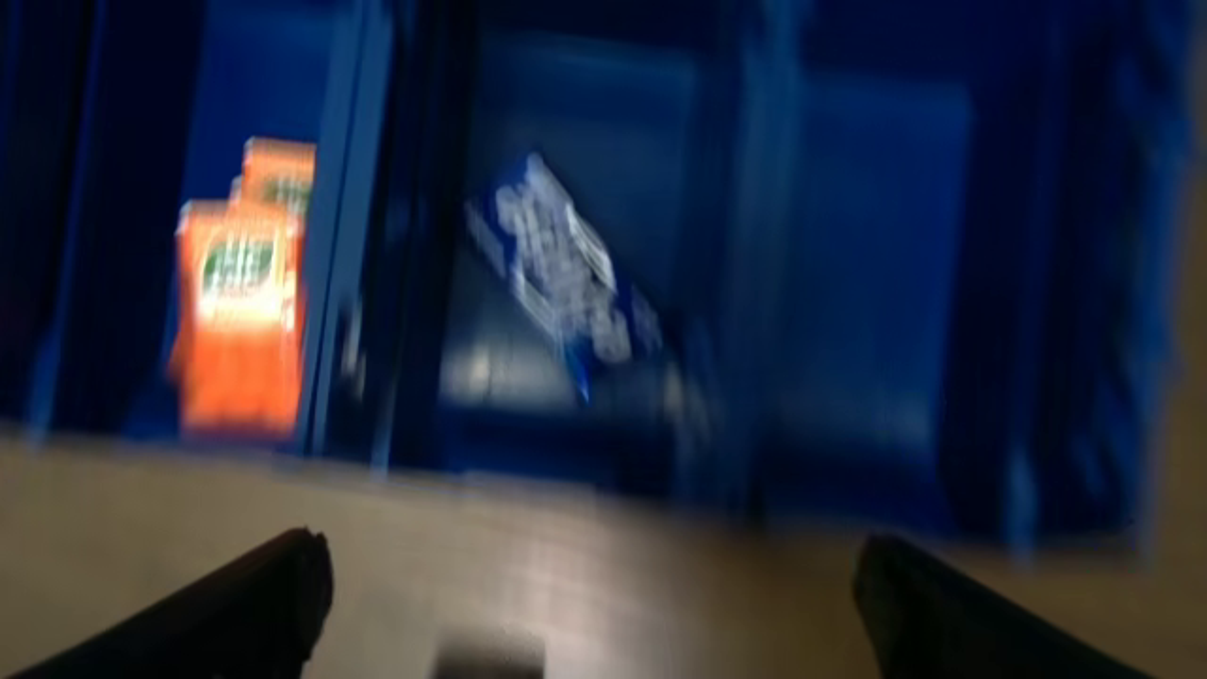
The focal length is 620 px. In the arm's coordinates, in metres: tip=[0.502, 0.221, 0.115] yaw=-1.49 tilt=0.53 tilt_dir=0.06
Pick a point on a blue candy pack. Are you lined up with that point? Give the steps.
Blue candy pack: pixel (534, 236)
Where the gripper would land: (598, 449)
Offset right in the picture: about -0.024 m
Offset up in the picture: about 0.072 m
Picture right, in the arm's axes = (cos(yaw), sin(yaw)) = (cos(-1.49), sin(-1.49)) = (0.081, -0.997)
Picture up, in the arm's axes = (-sin(yaw), cos(yaw)) = (0.997, 0.081)
Move = offset right * picture right + offset up * picture up = -0.024 * (0.081, -0.997) + 0.072 * (0.997, 0.081) = (0.070, 0.030) m
New position = tip + move = (0.502, 0.221) + (0.070, 0.030) = (0.572, 0.251) m
Distance to move = sqrt(0.070^2 + 0.030^2) = 0.076 m
Lined up (within 0.02 m)? 0.076 >= 0.02, so no
